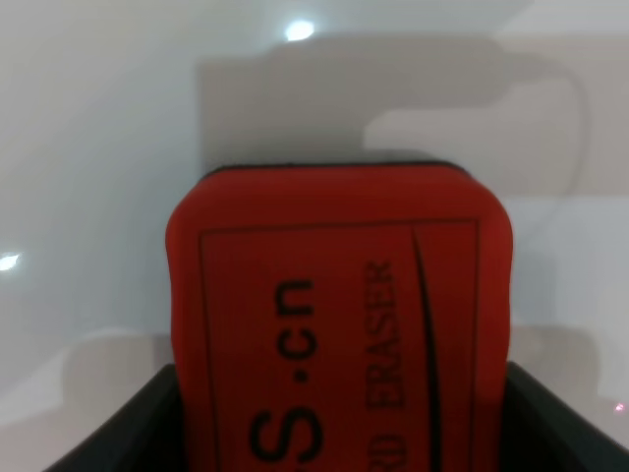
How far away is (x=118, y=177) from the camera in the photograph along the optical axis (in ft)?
0.358

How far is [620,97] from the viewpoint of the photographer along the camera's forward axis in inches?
4.26

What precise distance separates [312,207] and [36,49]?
0.183ft

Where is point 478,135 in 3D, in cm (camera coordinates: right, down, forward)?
(3.0, -1.7, 10.8)

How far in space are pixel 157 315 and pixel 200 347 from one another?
0.028 metres

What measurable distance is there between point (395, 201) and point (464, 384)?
1.20 inches

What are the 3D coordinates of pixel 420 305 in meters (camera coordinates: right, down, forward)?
(0.016, 0.011, 0.091)

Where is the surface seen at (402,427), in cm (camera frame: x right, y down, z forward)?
(1.4, 3.1, 9.4)

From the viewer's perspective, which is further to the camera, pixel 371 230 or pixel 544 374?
pixel 544 374

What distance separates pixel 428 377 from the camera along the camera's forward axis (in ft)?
0.305

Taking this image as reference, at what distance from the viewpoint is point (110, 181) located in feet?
0.358

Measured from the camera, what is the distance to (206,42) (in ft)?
0.338

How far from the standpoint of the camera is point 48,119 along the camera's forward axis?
105 mm

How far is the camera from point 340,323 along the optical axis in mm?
91

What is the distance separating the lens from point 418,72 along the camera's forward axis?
10.7 cm

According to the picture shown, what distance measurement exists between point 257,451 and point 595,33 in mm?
91

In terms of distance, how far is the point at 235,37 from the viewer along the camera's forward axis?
10.3 centimetres

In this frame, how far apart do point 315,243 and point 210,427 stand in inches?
1.31

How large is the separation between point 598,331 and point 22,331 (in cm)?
11.1

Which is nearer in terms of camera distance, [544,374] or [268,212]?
[268,212]
